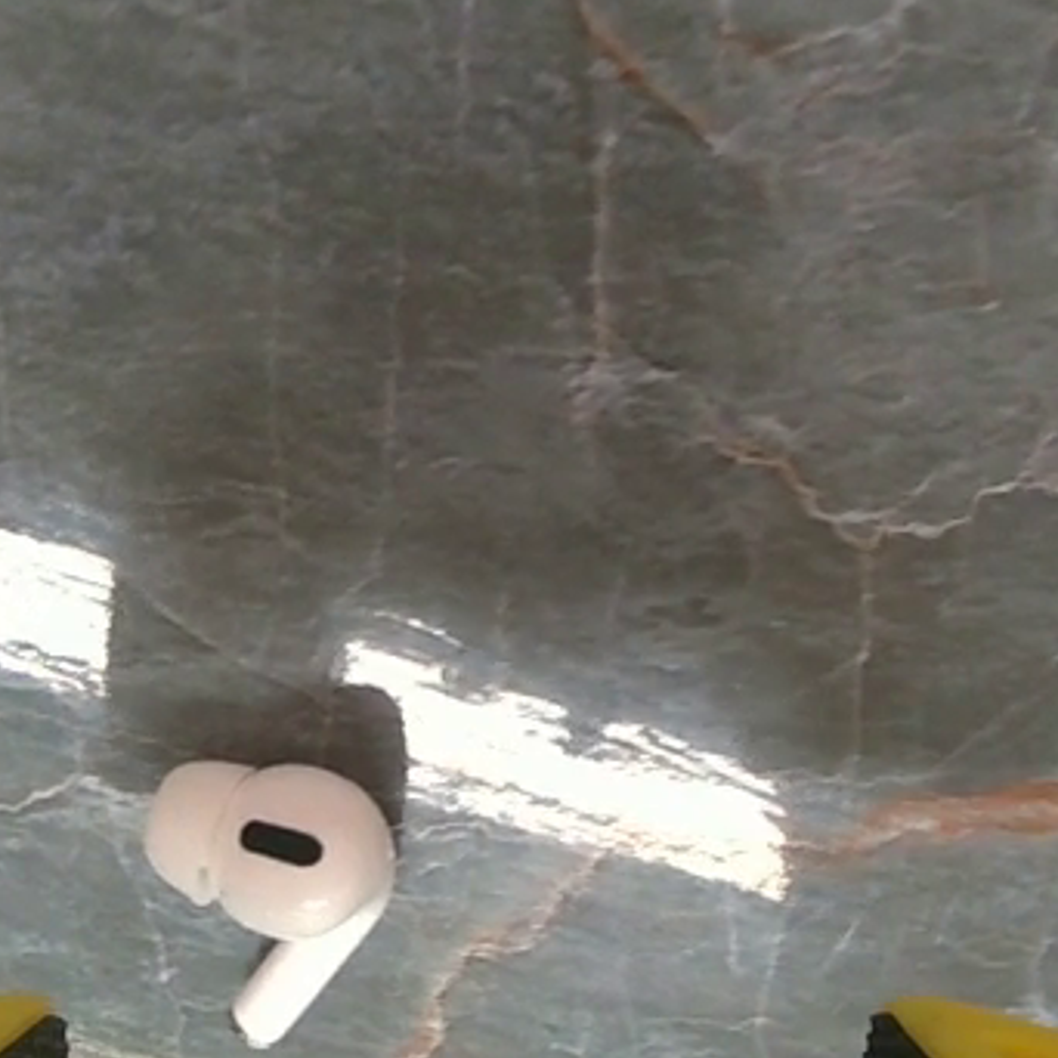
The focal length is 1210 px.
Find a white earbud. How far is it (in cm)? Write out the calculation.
Location: (283, 846)
Edge pixels: (223, 906), (384, 820)
Span in pixels = √((384 - 223)² + (906 - 820)²) = 183 px
True span ≈ 1.6 cm
Distance from the camera = focal length × true span / span in pixels = 1210 × 1.6 / 183 = 10.6 cm
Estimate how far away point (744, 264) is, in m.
0.095
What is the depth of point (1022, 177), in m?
0.091
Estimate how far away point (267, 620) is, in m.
0.109
